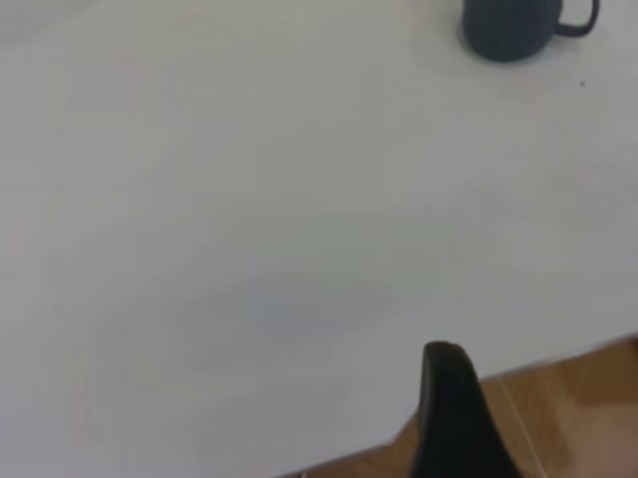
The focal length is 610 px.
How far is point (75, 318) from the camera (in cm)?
50.5
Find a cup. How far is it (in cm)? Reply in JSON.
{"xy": [512, 26], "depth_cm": 55.7}
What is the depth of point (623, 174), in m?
0.544
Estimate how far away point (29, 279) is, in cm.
52.4
